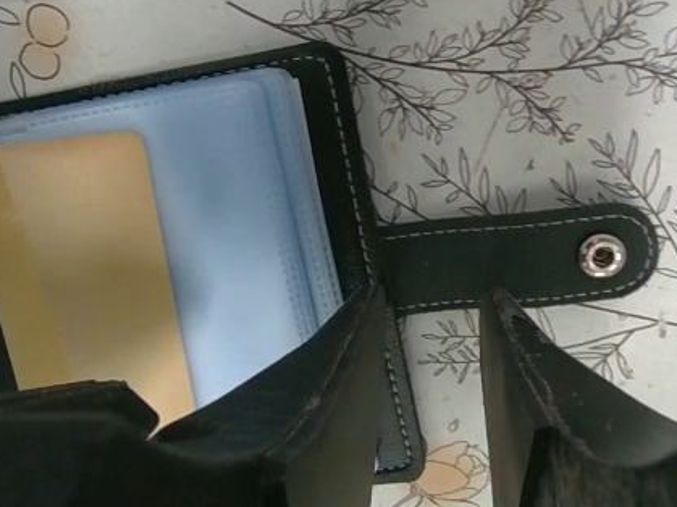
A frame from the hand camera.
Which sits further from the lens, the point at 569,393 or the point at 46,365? the point at 46,365
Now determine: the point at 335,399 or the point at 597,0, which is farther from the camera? the point at 597,0
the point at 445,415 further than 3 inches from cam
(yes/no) yes
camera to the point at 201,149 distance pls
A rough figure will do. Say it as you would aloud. six inches
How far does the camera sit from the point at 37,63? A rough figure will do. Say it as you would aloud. six inches
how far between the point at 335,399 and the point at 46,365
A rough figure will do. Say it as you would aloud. four inches
